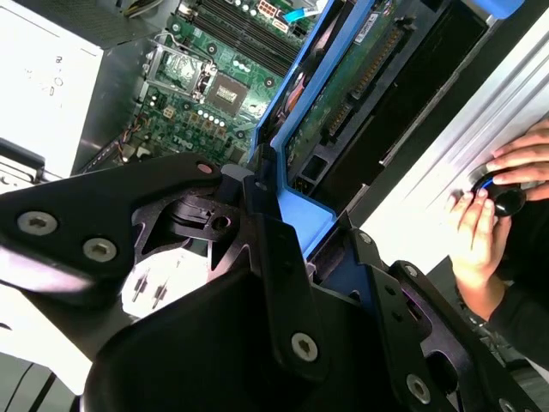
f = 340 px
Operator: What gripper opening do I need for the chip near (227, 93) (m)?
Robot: 0.040 m
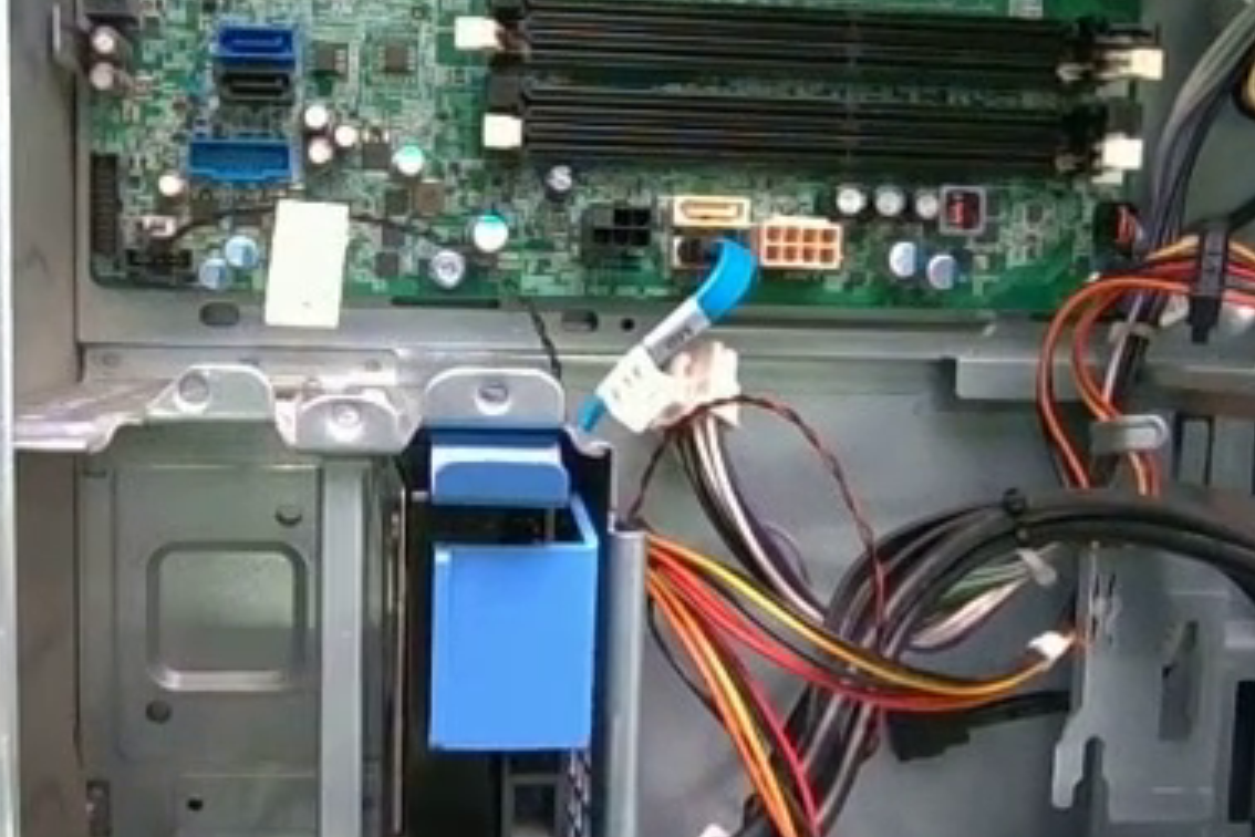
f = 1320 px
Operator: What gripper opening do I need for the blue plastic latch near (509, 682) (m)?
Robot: 0.021 m
